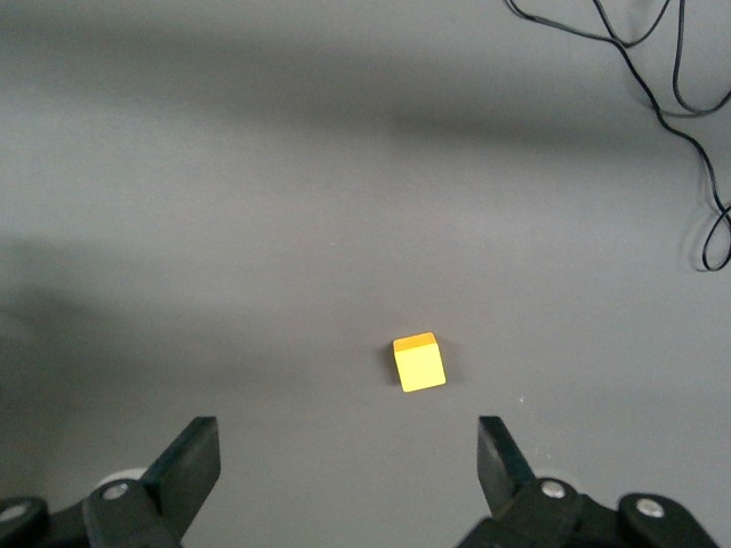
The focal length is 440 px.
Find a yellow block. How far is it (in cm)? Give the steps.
Position in the image: (417, 354)
Opposite edges: (412, 335), (425, 388)
Size in the image = sqrt((425 - 412)^2 + (388 - 335)^2) = 55 px
Real size ≈ 6.3 cm
Depth = focal length * real size / size in the image = 440 * 6.3 / 55 = 50.4 cm
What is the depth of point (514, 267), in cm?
53.8
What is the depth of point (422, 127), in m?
0.52
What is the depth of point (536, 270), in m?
0.54
